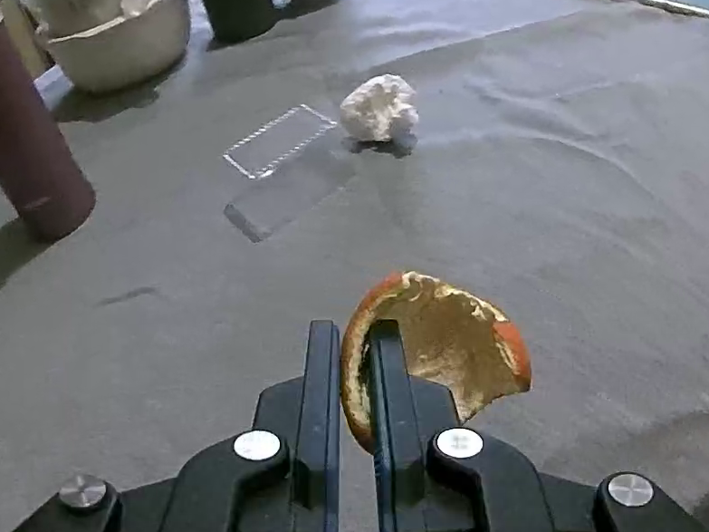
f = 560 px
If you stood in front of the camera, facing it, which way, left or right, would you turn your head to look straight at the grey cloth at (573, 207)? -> left
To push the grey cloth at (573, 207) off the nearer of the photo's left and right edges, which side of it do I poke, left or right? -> left
